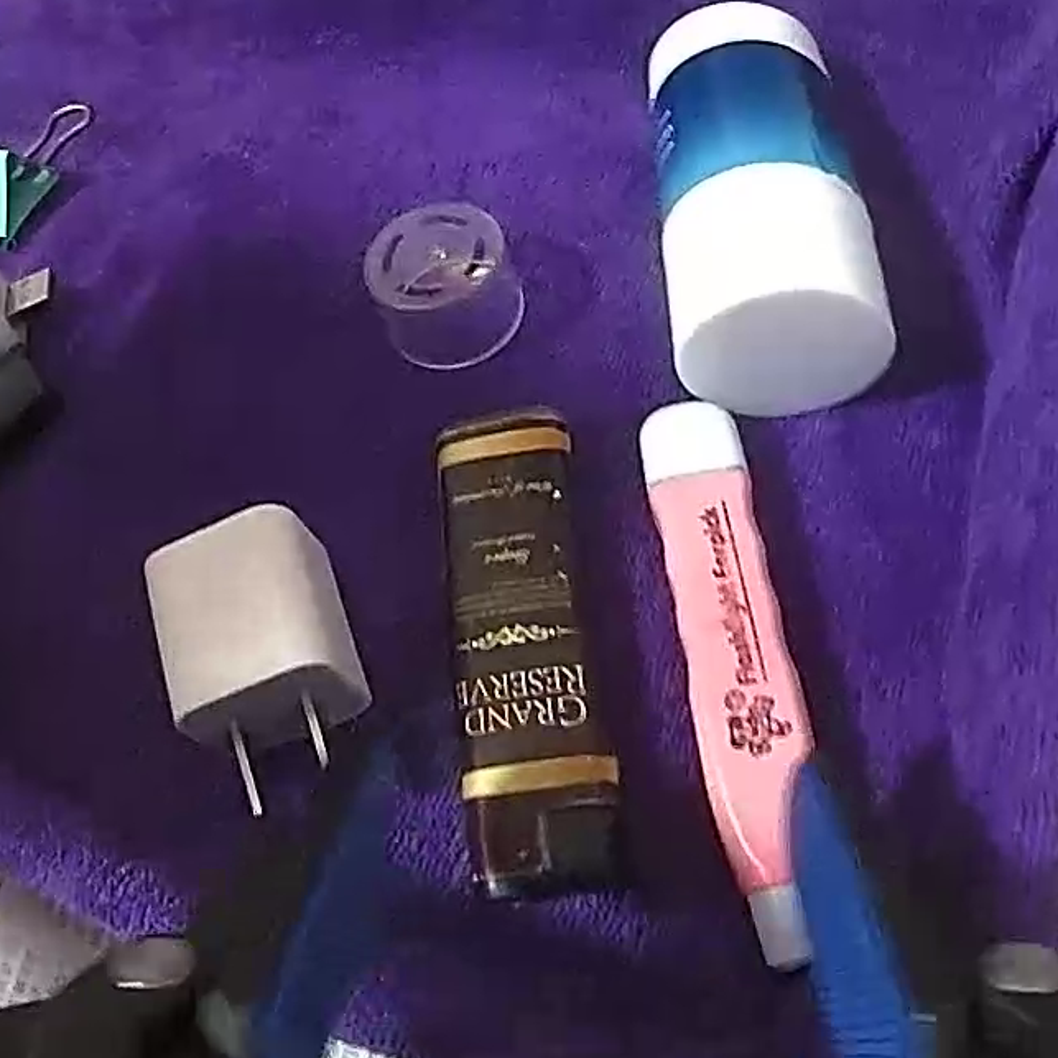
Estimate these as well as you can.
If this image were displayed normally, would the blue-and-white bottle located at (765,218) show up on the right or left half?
Right
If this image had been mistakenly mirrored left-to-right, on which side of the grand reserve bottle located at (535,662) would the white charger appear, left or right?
Right
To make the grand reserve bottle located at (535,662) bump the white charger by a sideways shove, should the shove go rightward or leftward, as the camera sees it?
Leftward
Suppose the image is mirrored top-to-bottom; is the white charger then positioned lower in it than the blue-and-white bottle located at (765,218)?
No
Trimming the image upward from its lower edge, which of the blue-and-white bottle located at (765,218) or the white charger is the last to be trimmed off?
The blue-and-white bottle
